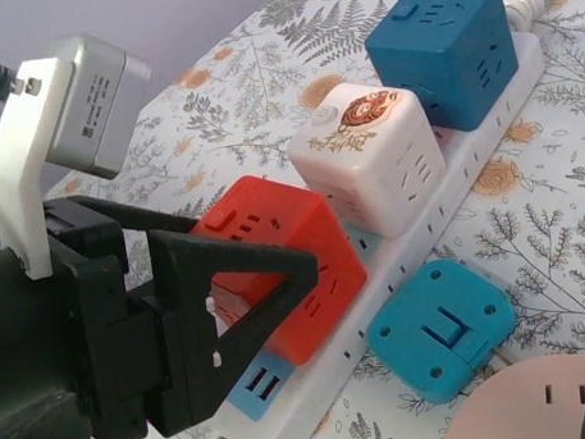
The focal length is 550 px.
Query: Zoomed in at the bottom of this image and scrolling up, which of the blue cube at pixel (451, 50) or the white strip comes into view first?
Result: The white strip.
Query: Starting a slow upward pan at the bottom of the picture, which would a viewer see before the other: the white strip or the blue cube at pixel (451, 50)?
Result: The white strip.
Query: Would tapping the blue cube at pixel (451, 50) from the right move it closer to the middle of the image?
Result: Yes.
